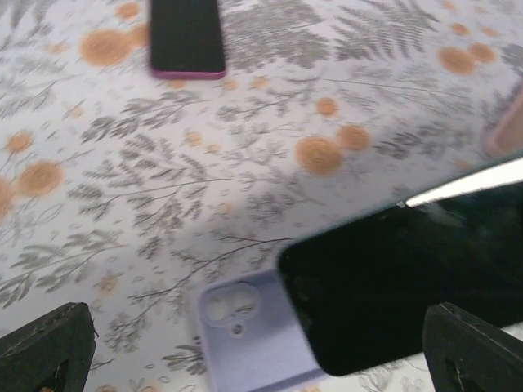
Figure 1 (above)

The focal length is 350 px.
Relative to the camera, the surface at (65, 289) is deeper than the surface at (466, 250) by 0.073 m.
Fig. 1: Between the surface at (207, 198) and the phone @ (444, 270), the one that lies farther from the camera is the surface at (207, 198).
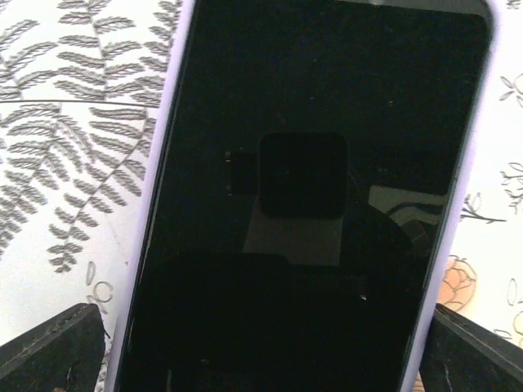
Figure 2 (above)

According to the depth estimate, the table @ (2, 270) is 0.102 m from the camera.
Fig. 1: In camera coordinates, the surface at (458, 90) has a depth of 0.367 m.
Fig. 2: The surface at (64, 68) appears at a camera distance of 0.098 m.
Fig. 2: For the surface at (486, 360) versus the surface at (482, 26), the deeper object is the surface at (482, 26).
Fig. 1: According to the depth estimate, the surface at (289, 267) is 0.168 m from the camera.
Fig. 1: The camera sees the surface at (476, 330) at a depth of 0.075 m.
